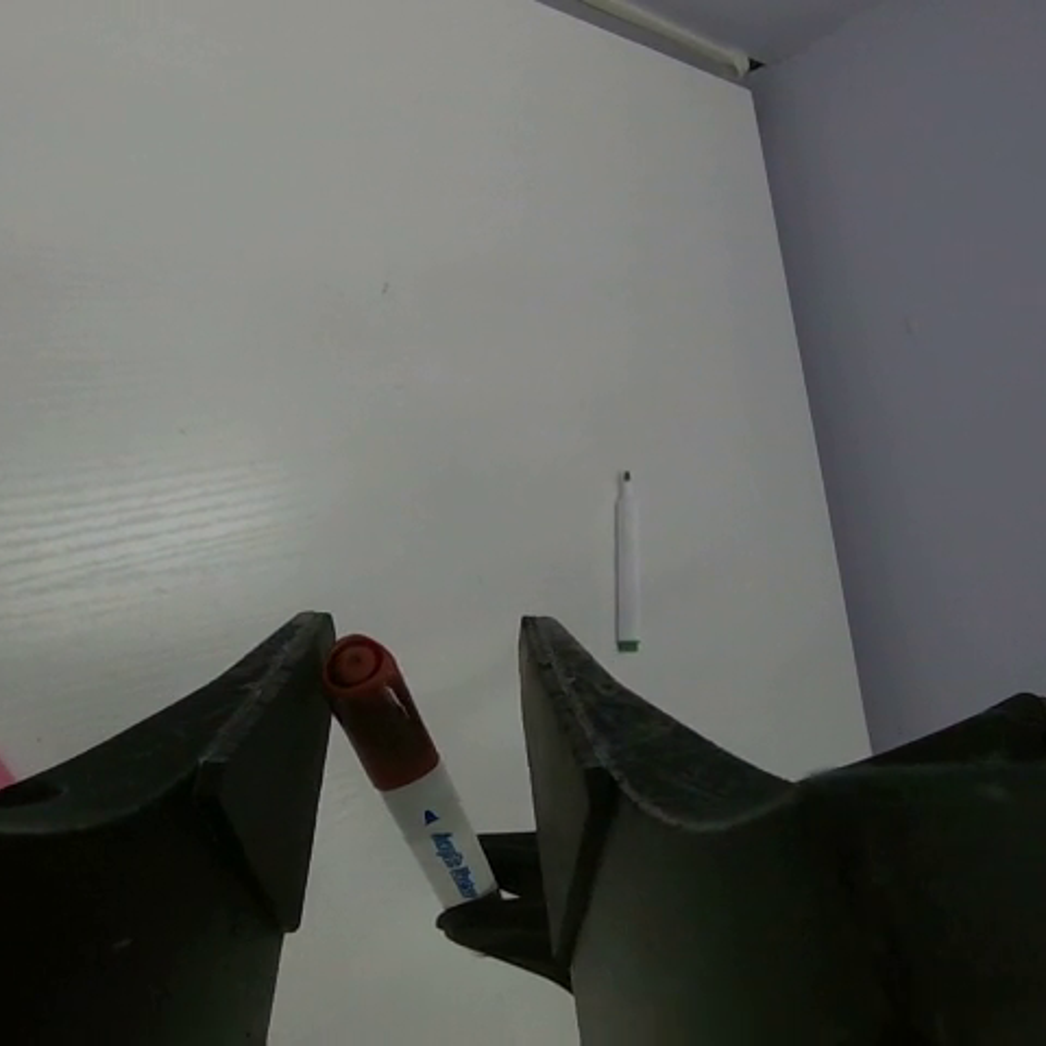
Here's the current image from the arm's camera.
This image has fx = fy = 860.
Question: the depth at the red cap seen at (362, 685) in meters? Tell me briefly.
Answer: Around 0.134 m.

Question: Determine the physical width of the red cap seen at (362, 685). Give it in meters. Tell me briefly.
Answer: I'd put it at 0.012 m.

